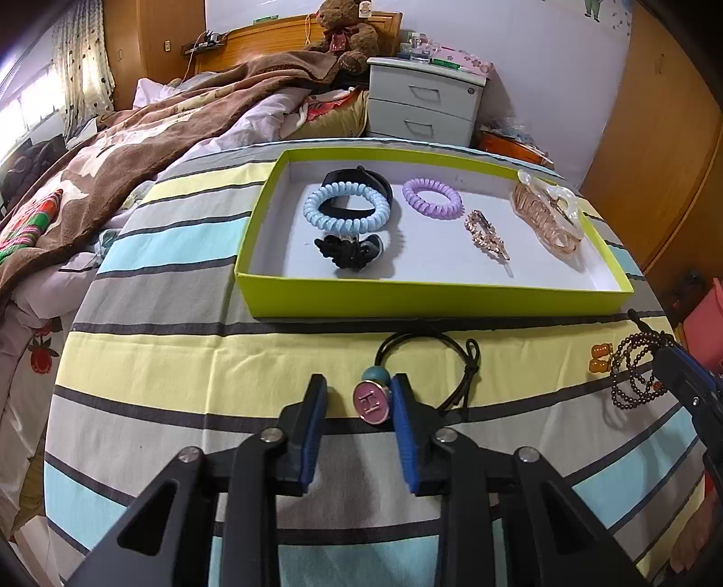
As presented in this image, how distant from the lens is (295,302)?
13.3 cm

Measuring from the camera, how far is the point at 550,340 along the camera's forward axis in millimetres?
147

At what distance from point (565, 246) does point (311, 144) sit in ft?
0.94

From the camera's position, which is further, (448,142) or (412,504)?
(448,142)

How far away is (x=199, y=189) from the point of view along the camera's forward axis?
0.23 m

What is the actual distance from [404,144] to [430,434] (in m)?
0.32

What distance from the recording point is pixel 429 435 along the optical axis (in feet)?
0.26

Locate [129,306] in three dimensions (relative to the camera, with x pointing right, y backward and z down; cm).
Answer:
(-15.9, -14.6, -0.3)

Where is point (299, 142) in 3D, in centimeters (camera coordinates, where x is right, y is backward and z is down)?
(-7.1, -28.9, -20.6)

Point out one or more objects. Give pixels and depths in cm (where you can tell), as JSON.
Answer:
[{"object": "purple coil hair tie", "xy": [432, 197]}, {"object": "pink round charm", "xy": [372, 402], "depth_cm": 11.4}, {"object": "small orange charm", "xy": [598, 364]}, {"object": "black scrunchie", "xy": [348, 251], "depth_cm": 15.1}, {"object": "gold hair clip", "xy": [486, 235], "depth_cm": 19.1}, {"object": "dark beaded bracelet", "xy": [637, 375]}]

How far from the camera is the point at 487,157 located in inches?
11.85

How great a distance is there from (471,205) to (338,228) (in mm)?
138

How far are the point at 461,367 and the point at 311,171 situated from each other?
19.7 cm

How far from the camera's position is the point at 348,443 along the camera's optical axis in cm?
11.3

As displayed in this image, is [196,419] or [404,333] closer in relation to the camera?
[196,419]

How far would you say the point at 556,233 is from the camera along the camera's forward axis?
0.18m

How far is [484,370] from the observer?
13.6cm
